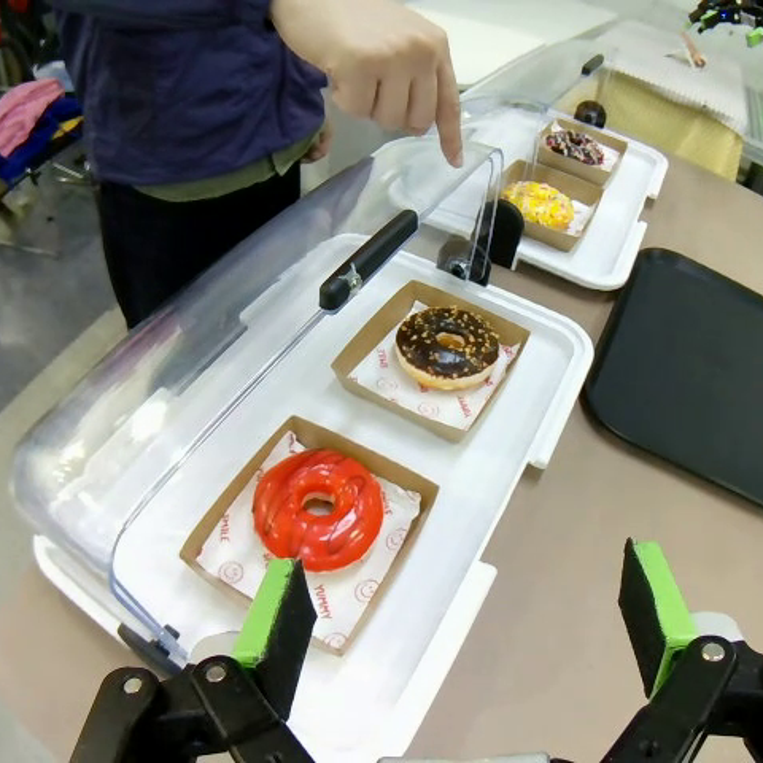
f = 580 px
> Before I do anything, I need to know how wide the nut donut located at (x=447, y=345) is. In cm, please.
9.2 centimetres
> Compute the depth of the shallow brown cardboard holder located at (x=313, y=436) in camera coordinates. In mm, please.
437 millimetres
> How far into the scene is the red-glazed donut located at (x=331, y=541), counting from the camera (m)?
0.372 metres
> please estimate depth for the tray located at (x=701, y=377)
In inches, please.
22.3 inches
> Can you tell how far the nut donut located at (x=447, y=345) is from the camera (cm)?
51.6 centimetres
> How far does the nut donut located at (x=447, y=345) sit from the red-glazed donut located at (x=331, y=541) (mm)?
218 millimetres
